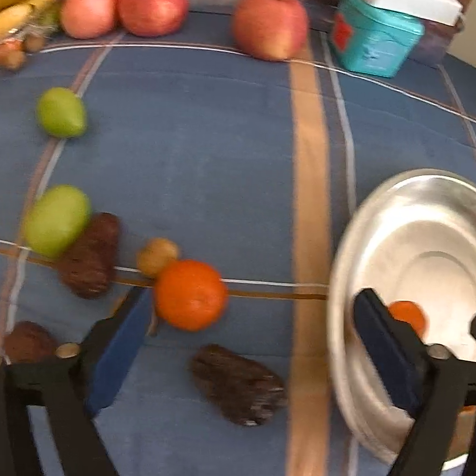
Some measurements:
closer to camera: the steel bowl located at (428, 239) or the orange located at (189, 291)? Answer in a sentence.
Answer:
From the camera's viewpoint, the closer of the steel bowl located at (428, 239) and the orange located at (189, 291) is the orange.
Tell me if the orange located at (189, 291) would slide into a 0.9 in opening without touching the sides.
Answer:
no
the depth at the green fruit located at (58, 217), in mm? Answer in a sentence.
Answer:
From the lens, the green fruit located at (58, 217) is about 153 mm away.
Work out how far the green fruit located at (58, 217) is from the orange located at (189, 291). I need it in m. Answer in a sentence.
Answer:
Taking depth into account, the green fruit located at (58, 217) and the orange located at (189, 291) are 0.093 m apart.
